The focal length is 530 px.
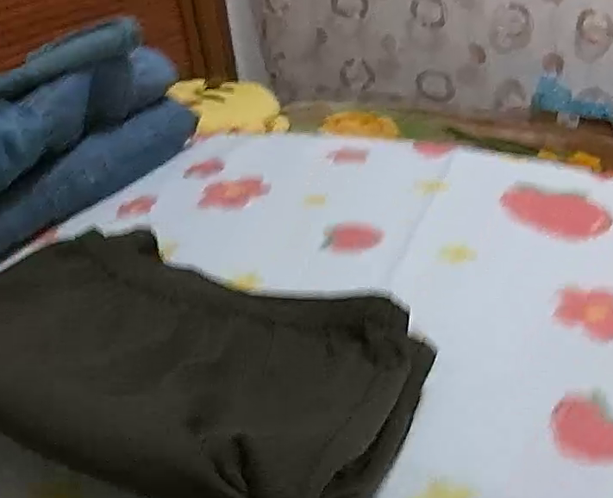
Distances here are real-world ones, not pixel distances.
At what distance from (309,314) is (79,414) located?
100 millimetres

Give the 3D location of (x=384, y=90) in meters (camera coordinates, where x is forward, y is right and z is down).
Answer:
(2.214, 0.327, -0.682)

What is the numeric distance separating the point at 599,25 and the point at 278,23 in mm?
1310

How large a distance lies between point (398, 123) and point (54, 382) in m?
1.345

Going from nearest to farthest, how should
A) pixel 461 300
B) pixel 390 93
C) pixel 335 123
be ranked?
pixel 461 300 → pixel 335 123 → pixel 390 93

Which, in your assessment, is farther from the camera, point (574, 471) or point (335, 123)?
point (335, 123)

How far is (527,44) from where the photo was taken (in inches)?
72.75

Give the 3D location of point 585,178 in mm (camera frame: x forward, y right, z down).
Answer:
(395, 220, -69)

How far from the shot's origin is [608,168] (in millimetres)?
1175

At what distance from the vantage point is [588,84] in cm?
178.8

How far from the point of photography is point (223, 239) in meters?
0.357

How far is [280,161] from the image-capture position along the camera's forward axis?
485 mm

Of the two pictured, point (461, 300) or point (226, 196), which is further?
point (226, 196)

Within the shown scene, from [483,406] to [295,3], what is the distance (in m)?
2.313

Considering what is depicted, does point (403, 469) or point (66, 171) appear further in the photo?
point (66, 171)

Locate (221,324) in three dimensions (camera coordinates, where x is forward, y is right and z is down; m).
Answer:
(0.216, -0.034, 0.030)

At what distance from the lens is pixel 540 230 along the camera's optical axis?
320mm

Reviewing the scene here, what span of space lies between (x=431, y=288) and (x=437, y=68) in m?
2.002

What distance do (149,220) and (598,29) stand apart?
1.930 meters

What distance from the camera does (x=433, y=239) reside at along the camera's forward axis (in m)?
0.321

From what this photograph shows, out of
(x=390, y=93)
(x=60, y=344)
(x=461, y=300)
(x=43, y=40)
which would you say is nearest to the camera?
(x=60, y=344)

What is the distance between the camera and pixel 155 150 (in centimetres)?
49.3

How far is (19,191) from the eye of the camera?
0.379m
